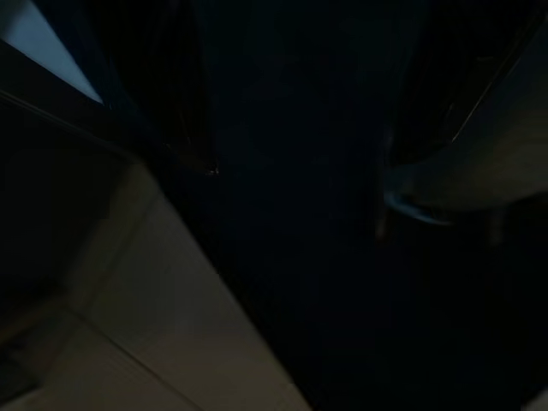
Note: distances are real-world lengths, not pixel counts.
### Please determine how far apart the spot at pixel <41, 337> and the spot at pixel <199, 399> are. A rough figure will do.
38 cm

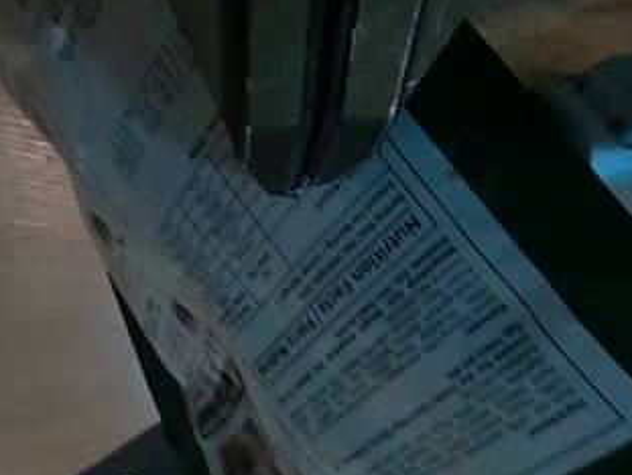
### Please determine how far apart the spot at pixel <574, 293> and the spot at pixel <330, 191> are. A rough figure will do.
4 cm

